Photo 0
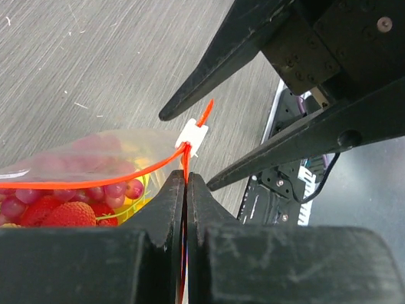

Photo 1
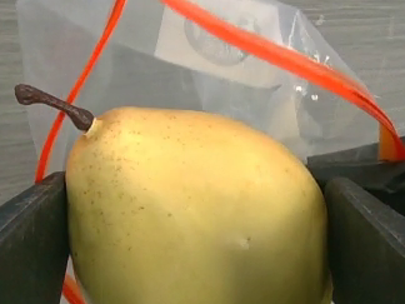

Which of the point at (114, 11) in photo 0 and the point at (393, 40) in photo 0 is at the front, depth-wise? The point at (393, 40) in photo 0.
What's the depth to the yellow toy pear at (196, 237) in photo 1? 113 mm.
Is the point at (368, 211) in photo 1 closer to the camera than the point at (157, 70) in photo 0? Yes.
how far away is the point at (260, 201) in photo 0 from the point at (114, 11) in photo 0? 363 mm.
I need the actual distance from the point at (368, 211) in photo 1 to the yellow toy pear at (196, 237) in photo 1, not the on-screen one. 40 mm.
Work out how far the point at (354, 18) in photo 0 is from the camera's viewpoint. 120 mm.
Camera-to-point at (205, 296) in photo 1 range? 113 mm.
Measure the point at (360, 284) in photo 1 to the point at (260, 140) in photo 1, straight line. 44 mm.
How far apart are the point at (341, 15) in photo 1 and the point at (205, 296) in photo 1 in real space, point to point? 400 mm.
